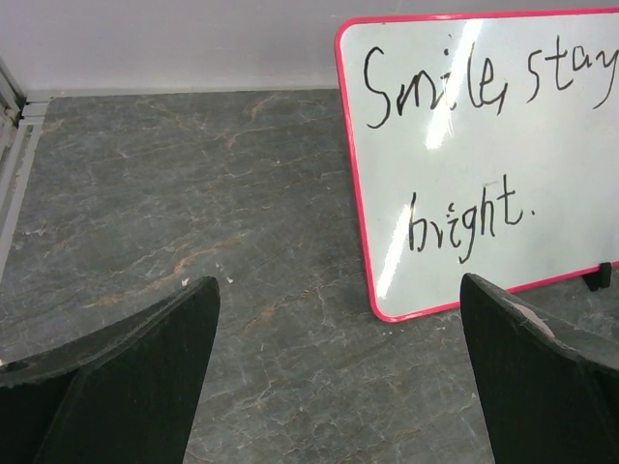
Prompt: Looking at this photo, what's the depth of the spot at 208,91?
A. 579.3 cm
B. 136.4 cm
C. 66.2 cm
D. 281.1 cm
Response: C

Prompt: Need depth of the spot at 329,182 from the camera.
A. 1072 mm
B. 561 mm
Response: B

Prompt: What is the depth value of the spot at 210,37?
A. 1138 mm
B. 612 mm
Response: B

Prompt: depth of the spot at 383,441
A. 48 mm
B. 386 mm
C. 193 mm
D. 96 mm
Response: B

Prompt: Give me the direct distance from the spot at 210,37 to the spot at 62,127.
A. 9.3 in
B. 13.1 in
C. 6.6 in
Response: A

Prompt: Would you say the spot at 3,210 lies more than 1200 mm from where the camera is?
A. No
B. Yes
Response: A

